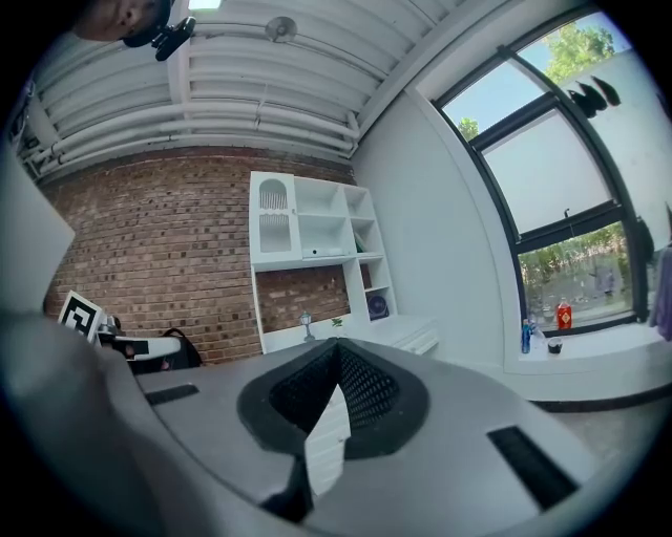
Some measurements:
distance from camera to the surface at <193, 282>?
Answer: 35 in.
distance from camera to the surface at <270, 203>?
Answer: 38 in.
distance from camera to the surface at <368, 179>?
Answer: 63 in.
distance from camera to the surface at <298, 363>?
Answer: 3 in.
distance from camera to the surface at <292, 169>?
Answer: 59 in.
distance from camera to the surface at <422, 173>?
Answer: 42 in.
